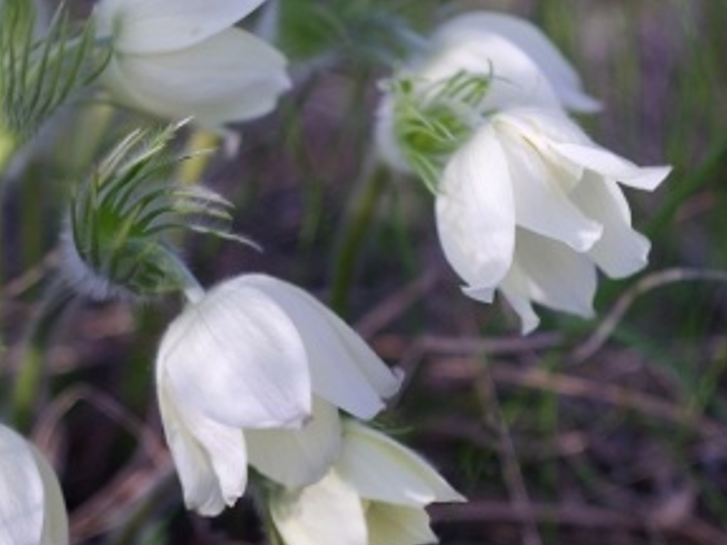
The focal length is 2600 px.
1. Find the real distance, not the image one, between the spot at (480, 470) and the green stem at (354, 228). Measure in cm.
Around 6.1cm, point to point.
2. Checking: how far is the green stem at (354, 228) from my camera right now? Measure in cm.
Maybe 54.8cm.
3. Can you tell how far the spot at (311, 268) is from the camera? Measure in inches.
I'd say 24.7in.
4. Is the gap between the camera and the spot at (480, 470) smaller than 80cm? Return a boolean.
true
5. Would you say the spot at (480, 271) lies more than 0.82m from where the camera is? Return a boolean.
false
